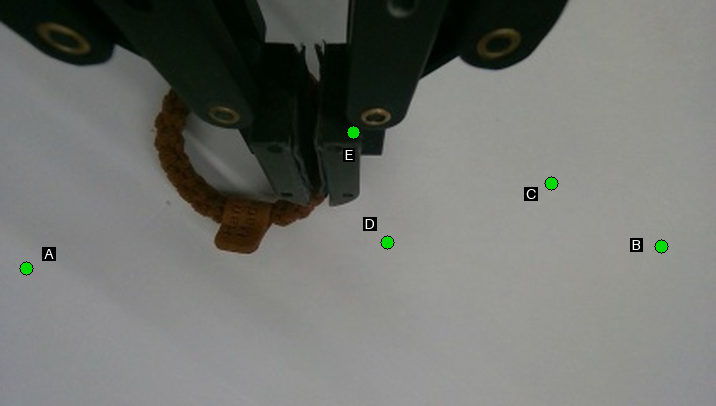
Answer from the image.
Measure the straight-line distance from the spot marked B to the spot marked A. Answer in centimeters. 23.2 centimetres
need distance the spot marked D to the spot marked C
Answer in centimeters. 6.4 centimetres
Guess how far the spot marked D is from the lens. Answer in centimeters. 13.2 centimetres
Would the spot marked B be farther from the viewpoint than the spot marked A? yes
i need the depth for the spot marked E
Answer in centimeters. 7.3 centimetres
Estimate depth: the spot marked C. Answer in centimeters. 13.3 centimetres
